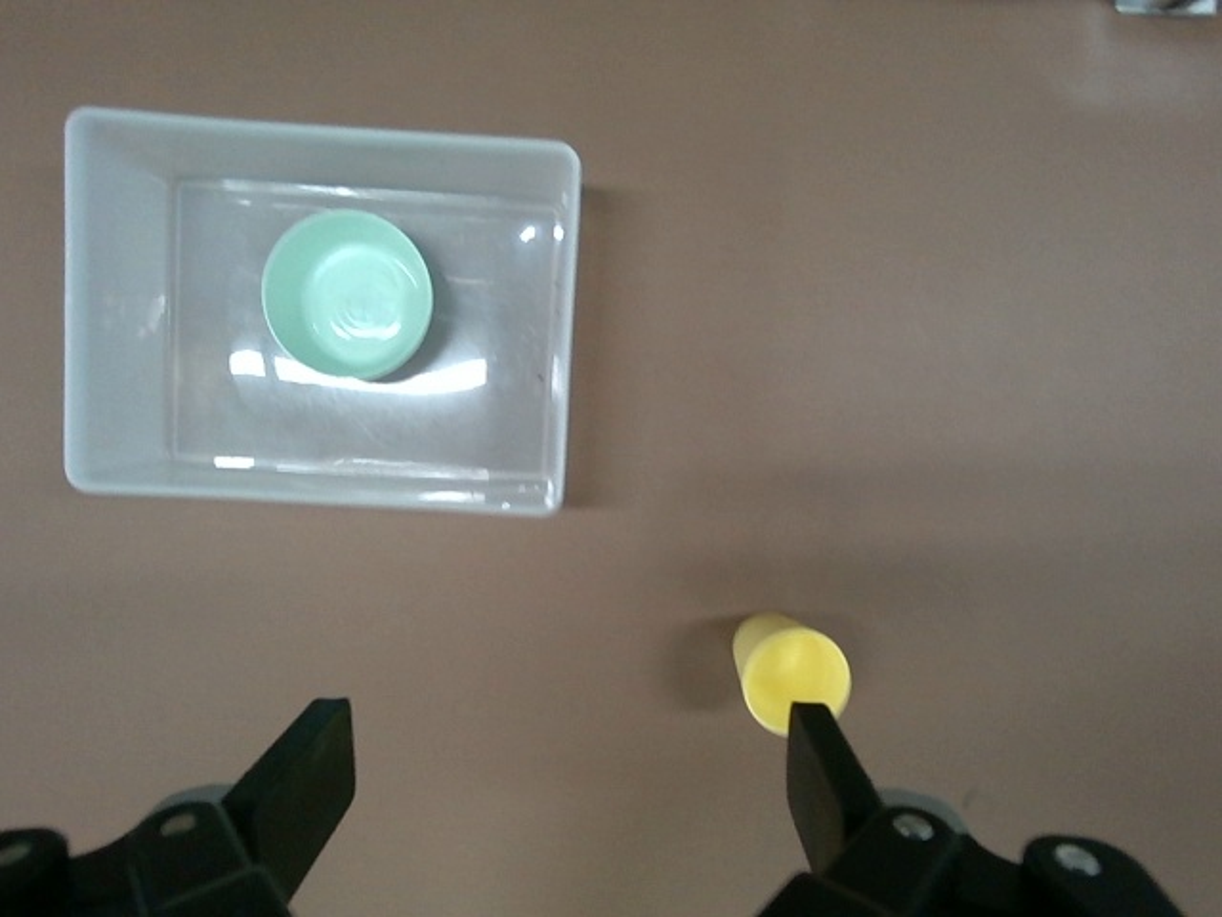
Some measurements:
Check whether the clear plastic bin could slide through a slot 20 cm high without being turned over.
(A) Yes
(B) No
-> (A)
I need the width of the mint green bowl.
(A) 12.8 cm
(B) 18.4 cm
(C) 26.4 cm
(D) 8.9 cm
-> (A)
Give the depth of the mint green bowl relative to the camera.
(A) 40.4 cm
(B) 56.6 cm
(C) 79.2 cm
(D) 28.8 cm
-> (B)
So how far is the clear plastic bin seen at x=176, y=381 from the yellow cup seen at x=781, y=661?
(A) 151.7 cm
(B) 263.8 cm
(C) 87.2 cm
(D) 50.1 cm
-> (D)
